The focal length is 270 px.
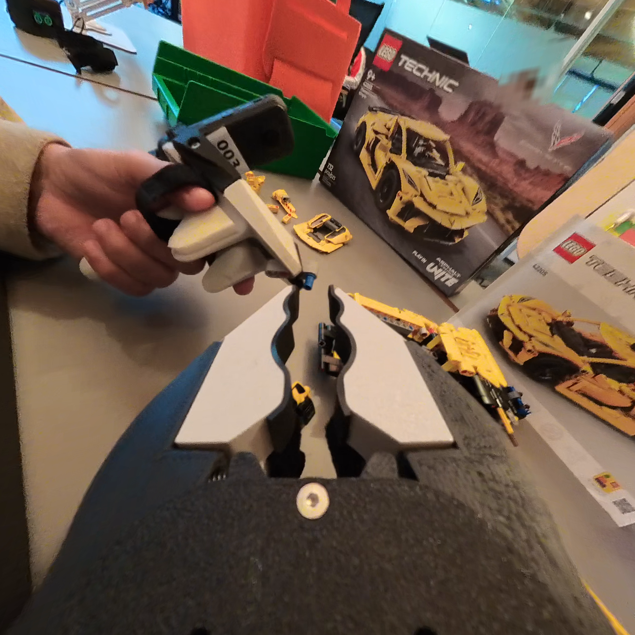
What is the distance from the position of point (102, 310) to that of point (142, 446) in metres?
0.20

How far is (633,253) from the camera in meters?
0.26

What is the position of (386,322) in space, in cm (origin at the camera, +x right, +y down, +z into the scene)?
(7.0, 0.5, 26.9)

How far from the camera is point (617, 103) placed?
970 millimetres

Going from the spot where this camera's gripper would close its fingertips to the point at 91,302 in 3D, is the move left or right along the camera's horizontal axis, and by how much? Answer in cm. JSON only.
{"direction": "left", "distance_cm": 18.0}

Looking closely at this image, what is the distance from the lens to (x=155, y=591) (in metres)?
0.04

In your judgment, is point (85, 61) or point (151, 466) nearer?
point (151, 466)

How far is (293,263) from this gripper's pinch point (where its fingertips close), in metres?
0.02

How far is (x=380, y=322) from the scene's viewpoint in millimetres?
105

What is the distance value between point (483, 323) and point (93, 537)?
1.337 feet

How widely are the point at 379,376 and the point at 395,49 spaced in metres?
0.59

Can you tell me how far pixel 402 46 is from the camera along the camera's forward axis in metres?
0.43

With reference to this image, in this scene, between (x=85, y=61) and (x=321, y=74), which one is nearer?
(x=85, y=61)

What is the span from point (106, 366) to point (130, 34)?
116.0 centimetres

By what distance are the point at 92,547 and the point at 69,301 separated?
0.747ft

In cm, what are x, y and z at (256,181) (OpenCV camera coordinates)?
(-9.6, -21.4, 41.7)

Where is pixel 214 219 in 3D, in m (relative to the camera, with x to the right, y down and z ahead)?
(-0.060, -0.057, 0.154)

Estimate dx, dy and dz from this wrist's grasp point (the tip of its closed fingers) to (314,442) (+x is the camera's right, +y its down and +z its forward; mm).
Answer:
(-2, 113, 57)

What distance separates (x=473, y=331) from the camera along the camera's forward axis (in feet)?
0.92

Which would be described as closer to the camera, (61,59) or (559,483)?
(559,483)

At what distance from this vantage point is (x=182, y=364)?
0.21 metres

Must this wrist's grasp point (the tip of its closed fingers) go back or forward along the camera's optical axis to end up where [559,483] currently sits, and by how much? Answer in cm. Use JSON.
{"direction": "forward", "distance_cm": 12.9}

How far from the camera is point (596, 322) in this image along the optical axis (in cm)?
28.3

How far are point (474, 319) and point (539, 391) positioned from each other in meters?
0.11

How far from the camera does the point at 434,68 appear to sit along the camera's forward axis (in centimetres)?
40.5

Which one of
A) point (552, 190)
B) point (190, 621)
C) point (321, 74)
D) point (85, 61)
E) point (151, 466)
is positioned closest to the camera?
point (190, 621)

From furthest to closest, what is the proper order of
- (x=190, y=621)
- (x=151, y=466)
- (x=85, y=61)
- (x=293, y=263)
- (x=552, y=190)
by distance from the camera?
(x=85, y=61), (x=552, y=190), (x=293, y=263), (x=151, y=466), (x=190, y=621)
